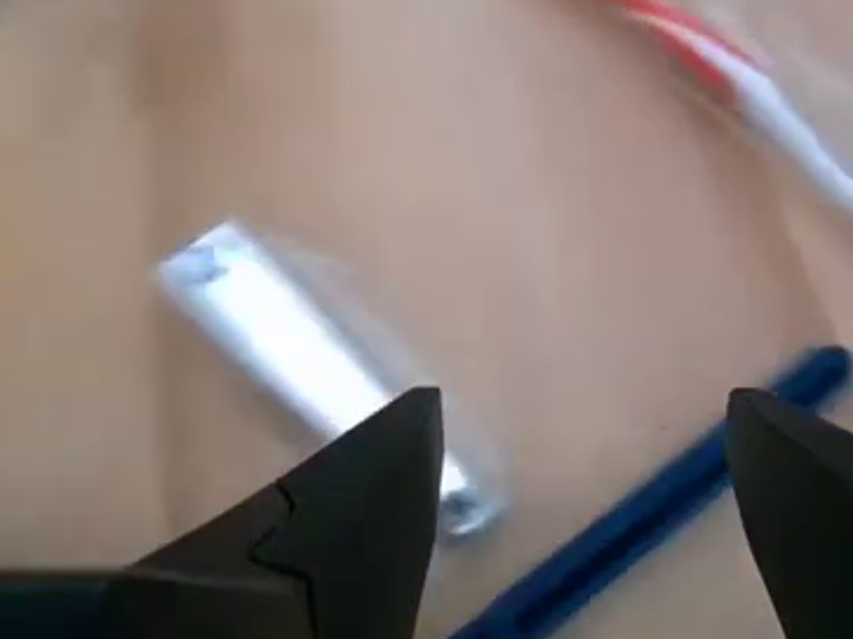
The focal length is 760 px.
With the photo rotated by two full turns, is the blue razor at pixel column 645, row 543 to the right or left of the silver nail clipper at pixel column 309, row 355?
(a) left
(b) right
b
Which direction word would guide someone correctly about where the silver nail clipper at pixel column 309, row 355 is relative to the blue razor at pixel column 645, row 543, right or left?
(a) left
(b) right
a
